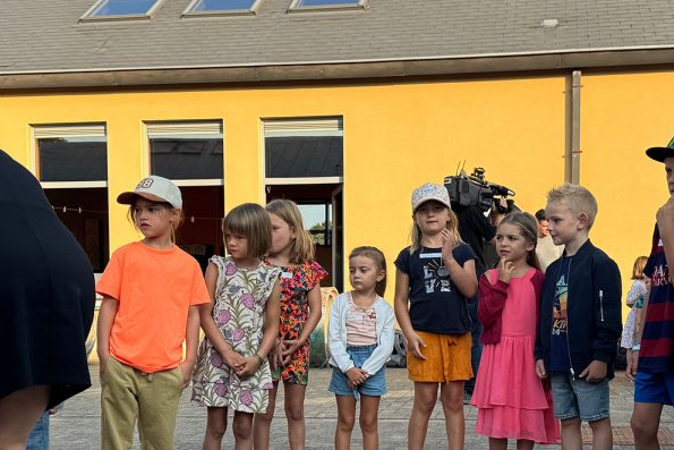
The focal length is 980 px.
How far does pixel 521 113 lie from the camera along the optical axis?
1311cm

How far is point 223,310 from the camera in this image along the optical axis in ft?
17.4

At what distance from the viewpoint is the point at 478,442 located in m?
7.21

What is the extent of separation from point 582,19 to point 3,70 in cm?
840

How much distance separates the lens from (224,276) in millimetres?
5392

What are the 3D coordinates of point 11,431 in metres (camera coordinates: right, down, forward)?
(-1.04, 0.66, 3.13)

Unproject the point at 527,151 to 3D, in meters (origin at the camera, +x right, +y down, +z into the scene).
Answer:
(2.56, -0.98, 13.09)

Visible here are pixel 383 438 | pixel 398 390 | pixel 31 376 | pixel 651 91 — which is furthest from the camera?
pixel 651 91

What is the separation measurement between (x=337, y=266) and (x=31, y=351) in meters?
11.1

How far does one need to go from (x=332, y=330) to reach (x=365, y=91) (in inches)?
329

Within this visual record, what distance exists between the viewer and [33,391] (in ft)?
10.3

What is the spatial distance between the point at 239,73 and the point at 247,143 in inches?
39.2

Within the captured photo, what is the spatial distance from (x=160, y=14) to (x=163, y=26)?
0.68 metres

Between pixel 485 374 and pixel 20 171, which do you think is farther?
pixel 485 374

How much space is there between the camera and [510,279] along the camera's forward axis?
5514mm

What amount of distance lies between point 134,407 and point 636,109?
963cm

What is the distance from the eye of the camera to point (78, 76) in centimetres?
1416

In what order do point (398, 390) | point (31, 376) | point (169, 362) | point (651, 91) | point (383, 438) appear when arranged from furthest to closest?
point (651, 91) → point (398, 390) → point (383, 438) → point (169, 362) → point (31, 376)

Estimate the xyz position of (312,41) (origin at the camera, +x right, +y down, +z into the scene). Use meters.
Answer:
(-0.35, -2.63, 14.32)

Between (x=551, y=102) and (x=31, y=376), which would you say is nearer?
(x=31, y=376)

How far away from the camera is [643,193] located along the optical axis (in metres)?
12.7

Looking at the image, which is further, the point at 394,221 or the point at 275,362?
the point at 394,221

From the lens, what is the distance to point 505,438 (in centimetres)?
527
